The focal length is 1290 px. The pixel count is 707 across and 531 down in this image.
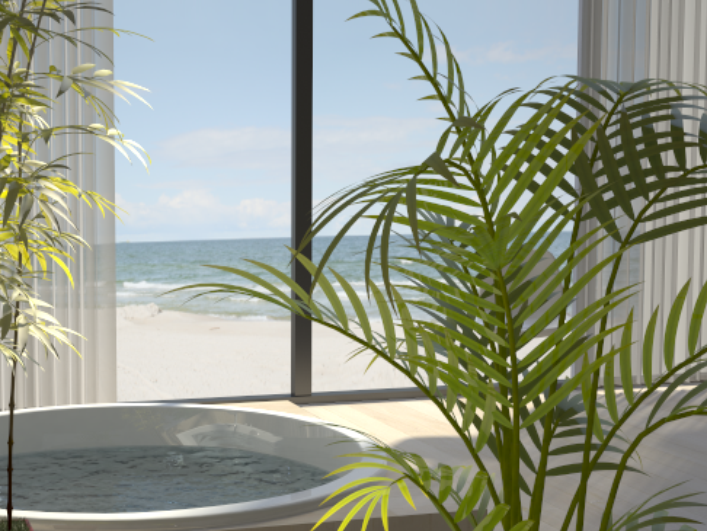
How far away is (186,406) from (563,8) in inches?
493

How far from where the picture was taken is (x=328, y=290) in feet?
5.44

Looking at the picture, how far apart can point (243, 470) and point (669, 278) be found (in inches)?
103

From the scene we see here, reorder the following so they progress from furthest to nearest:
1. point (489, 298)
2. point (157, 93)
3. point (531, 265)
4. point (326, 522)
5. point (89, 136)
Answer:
1. point (157, 93)
2. point (489, 298)
3. point (89, 136)
4. point (326, 522)
5. point (531, 265)

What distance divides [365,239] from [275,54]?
2.54 meters

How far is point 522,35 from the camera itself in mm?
16157

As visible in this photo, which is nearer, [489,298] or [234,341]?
[489,298]

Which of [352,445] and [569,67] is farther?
[569,67]

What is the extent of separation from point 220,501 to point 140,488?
297 mm

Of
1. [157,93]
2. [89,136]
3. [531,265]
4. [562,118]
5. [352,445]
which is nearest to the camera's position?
[531,265]

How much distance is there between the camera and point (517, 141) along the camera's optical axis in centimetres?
151

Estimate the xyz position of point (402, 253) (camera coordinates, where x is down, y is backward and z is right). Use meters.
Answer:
(-0.14, -16.22, 0.59)

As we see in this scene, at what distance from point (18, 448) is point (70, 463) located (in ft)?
0.85

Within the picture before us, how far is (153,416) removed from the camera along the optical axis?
4.61 m

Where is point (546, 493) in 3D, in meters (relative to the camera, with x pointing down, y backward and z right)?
(0.71, -4.10, 0.60)

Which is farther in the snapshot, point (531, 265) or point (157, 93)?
point (157, 93)

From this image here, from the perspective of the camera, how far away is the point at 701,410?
161 cm

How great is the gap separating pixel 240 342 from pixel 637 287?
10405 mm

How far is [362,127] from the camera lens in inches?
632

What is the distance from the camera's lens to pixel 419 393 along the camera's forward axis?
5735mm

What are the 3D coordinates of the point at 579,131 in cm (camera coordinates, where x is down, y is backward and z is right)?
(-19, -189, 32)

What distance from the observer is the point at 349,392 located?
567 cm

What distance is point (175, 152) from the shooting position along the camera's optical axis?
15.6 m
